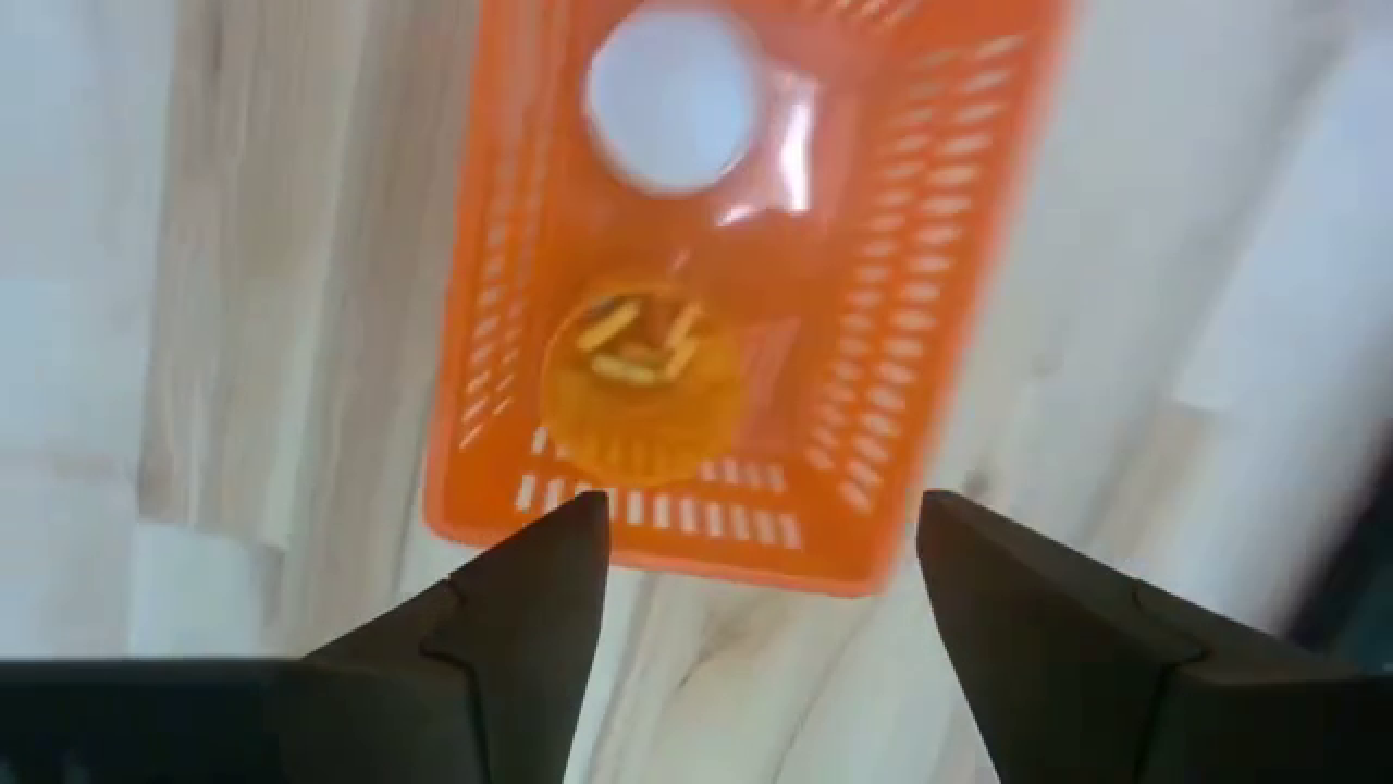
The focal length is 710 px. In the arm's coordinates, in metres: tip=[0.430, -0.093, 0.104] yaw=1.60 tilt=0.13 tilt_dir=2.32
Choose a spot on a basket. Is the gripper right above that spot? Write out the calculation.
Basket: at (791, 410)
Spot straight below the gripper: (701, 364)
Gap right in the image ≈ 0.028 m
Gap up in the image ≈ -0.016 m
Image right, in the arm's axes = (cos(yaw), sin(yaw)) = (cos(1.60), sin(1.60)) = (-0.029, 1.000)
Image up, in the arm's axes = (-sin(yaw), cos(yaw)) = (-1.000, -0.029)
Move = gap right · image right + gap up · image up = 0.028 · (-0.029, 1.000) + (-0.016) · (-1.000, -0.029) = (0.015, 0.028) m
New position = tip + move = (0.430, -0.093) + (0.015, 0.028) = (0.445, -0.065) m
Length of the move = √(0.015² + 0.028²) = 0.032 m
Lined up (within 0.02 m)? 0.032 ≥ 0.02, so no
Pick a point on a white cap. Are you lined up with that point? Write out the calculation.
White cap: at (673, 99)
Spot straight below the gripper: (701, 364)
Gap right in the image ≈ -0.008 m
Gap up in the image ≈ 0.072 m
Image right, in the arm's axes = (cos(yaw), sin(yaw)) = (cos(1.60), sin(1.60)) = (-0.029, 1.000)
Image up, in the arm's axes = (-sin(yaw), cos(yaw)) = (-1.000, -0.029)
Move = gap right · image right + gap up · image up = -0.008 · (-0.029, 1.000) + 0.072 · (-1.000, -0.029) = (-0.072, -0.010) m
New position = tip + move = (0.430, -0.093) + (-0.072, -0.010) = (0.358, -0.103) m
Length of the move = √((-0.072)² + (-0.010)²) = 0.073 m
Lined up (within 0.02 m)? 0.073 ≥ 0.02, so no
